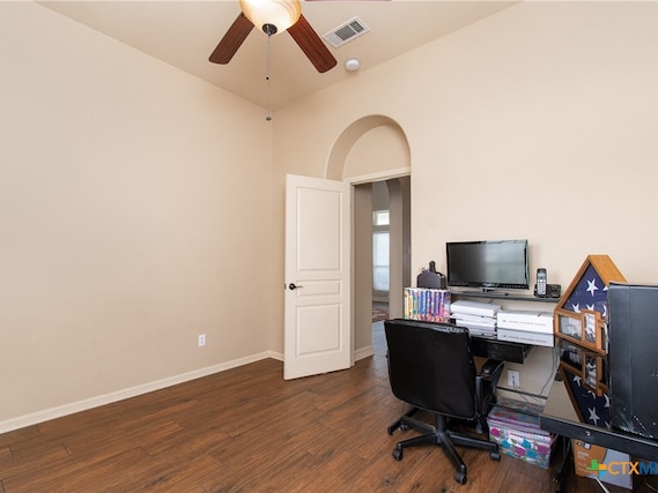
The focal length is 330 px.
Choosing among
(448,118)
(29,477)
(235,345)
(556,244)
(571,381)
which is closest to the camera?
(571,381)

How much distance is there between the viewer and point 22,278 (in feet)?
8.00

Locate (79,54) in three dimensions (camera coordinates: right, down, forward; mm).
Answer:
(-2133, -1636, 2731)

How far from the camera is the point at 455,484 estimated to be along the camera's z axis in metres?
1.87

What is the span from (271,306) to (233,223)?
1.21 metres

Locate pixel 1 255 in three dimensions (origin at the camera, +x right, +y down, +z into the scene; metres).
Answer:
(-2.43, 0.07, 2.35)

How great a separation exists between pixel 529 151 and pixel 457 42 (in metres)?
1.21

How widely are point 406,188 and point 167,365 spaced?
423cm

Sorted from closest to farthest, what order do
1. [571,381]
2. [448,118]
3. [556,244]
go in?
[571,381], [556,244], [448,118]

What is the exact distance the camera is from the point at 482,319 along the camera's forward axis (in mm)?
2497

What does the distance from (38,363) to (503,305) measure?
3.74 meters

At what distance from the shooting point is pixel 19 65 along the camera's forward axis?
8.01 ft

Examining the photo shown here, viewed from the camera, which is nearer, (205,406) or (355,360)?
(205,406)

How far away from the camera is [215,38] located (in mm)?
2971

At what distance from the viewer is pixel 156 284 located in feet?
10.5

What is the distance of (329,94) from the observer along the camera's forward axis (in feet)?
12.8

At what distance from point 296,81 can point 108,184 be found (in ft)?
7.32

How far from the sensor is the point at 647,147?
2.22m

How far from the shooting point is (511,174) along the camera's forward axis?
272 centimetres

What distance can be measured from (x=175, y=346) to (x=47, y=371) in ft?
3.38

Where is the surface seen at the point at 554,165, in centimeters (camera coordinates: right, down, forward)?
(167, -60, 253)

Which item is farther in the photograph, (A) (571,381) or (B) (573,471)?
(B) (573,471)

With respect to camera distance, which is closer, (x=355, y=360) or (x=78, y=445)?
(x=78, y=445)
